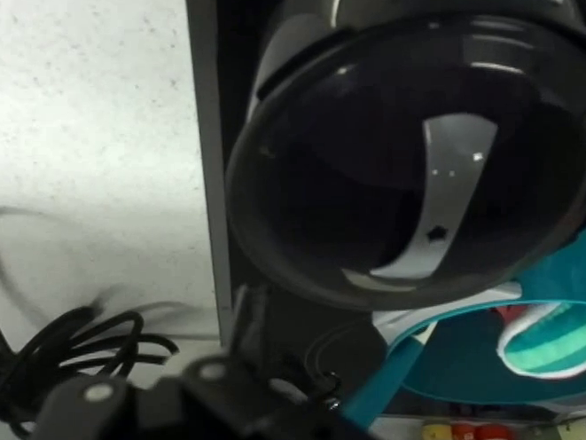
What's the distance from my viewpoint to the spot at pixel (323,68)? Approximately 14.8 cm.
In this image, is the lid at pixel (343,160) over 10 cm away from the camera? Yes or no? Yes
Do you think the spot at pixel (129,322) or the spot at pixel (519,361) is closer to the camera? It's the spot at pixel (519,361).
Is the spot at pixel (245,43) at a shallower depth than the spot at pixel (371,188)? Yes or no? No
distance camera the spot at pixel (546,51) Around 14.5 cm.
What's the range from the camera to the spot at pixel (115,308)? The camera is 45.1 cm from the spot at pixel (115,308).
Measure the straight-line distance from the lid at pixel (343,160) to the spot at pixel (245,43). I get 10.8 cm.
